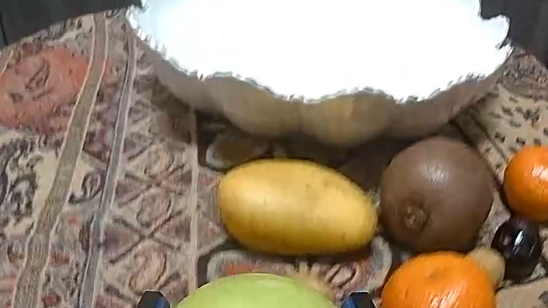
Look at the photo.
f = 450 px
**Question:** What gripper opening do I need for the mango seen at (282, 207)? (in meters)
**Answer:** 0.045 meters

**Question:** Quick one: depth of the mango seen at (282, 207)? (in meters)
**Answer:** 0.201 meters

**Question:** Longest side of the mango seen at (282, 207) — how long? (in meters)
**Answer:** 0.073 meters

